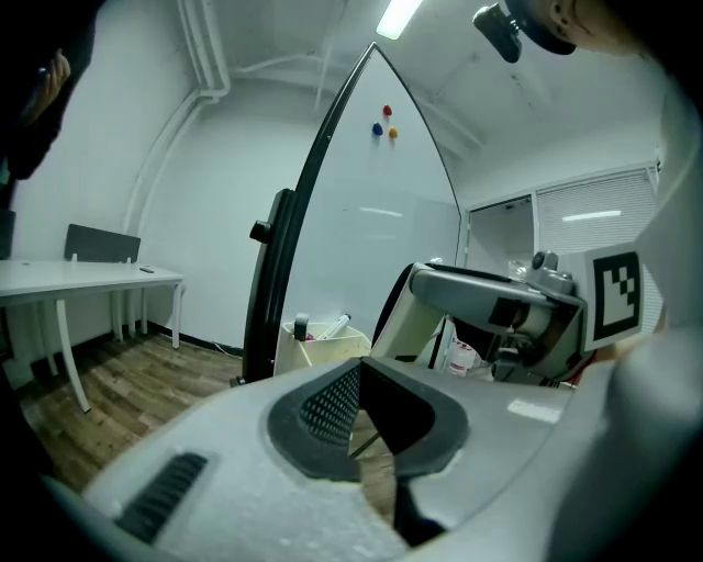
Q1. For the log: distance between the box at pixel (317, 350) and point (482, 246) (metres)? Just the number.
A1. 2.75

Q2. Would you say the box at pixel (317, 350) or point (502, 251) is farther from the camera?
A2. point (502, 251)

Q3. From the camera, how far is point (482, 246) (metres)? Just the number.
A3. 2.07

Q4. Farther one, point (229, 259) or point (462, 239)?
A4. point (462, 239)

